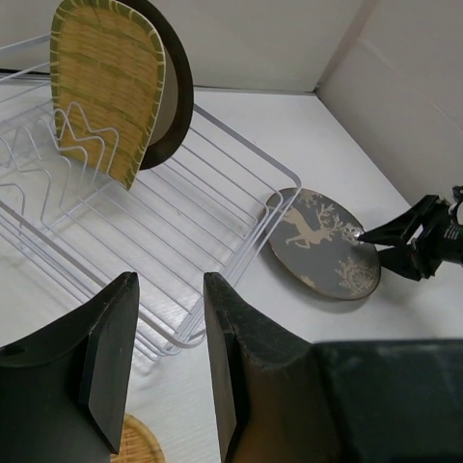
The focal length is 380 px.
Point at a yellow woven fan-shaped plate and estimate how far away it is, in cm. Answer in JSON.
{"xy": [107, 50], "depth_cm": 44.2}
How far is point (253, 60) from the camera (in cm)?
83.2
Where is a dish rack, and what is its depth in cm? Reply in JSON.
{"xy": [193, 217], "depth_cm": 56.3}
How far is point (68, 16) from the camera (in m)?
0.446
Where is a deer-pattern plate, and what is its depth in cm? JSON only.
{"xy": [313, 240], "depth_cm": 62.0}
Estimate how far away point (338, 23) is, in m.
0.852
